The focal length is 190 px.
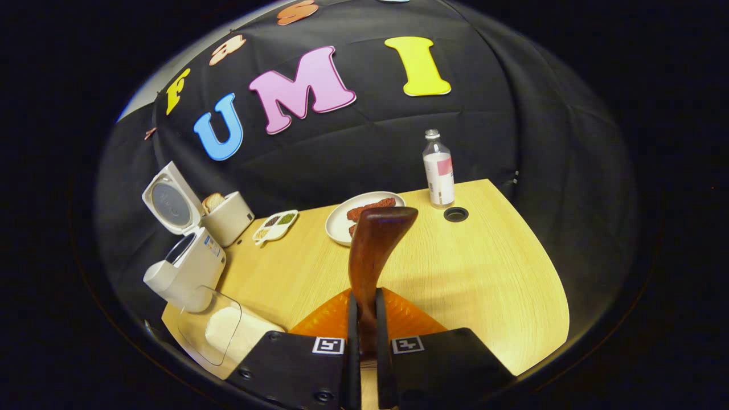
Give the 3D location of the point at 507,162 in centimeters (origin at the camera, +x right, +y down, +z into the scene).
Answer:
(52.8, -19.3, 49.6)

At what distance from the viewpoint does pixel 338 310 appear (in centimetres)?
10.2

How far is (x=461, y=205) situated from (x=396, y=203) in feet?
0.508

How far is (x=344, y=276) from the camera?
0.303 m

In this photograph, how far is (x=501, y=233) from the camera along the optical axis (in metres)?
0.255

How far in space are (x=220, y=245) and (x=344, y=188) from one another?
58.5 centimetres

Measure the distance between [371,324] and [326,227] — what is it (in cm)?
33.3

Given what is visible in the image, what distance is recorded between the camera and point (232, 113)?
0.494 meters

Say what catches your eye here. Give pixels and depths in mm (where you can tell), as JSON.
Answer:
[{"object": "toaster", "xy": [228, 216], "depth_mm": 573}, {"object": "cooker", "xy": [182, 265]}]

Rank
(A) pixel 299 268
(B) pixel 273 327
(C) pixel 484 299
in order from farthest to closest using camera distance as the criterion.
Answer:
1. (A) pixel 299 268
2. (B) pixel 273 327
3. (C) pixel 484 299

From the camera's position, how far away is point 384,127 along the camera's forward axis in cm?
50.5

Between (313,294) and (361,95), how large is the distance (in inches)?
23.24

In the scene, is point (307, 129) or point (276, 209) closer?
point (307, 129)

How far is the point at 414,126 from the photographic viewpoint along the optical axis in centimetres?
49.1

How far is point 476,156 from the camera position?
20.17 inches

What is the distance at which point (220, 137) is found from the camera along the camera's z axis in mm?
562

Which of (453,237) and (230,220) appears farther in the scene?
(230,220)

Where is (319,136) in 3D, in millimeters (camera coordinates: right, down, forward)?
(-147, -268, 546)
